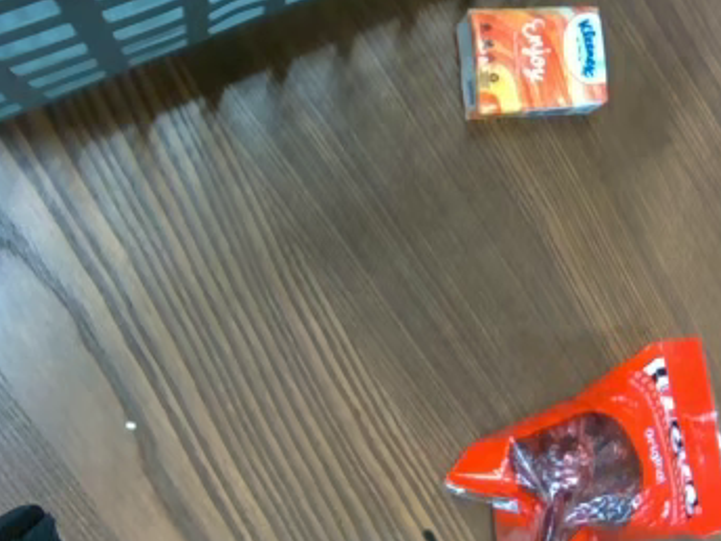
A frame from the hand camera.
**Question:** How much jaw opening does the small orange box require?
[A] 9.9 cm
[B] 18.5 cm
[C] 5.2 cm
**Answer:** C

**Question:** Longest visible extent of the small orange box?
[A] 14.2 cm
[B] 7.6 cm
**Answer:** B

